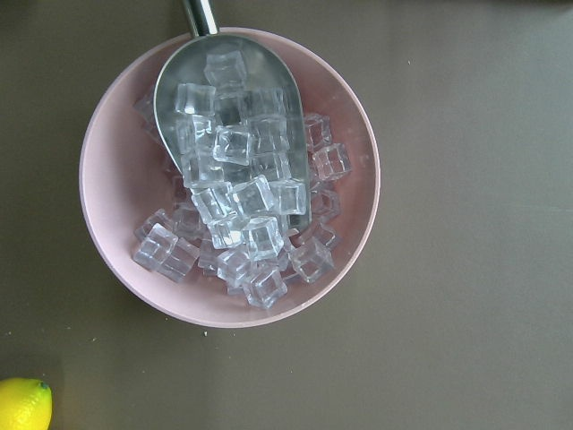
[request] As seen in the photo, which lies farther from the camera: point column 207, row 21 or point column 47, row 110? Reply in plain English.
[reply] It would be point column 47, row 110.
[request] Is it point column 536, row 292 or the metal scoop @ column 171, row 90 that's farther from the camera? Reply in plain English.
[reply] Point column 536, row 292 is farther.
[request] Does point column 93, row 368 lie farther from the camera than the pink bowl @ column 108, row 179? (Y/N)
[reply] Y
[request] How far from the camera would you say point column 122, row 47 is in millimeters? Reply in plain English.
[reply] 370 mm, roughly.
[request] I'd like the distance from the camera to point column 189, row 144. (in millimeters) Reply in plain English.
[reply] I'd say 283 mm.
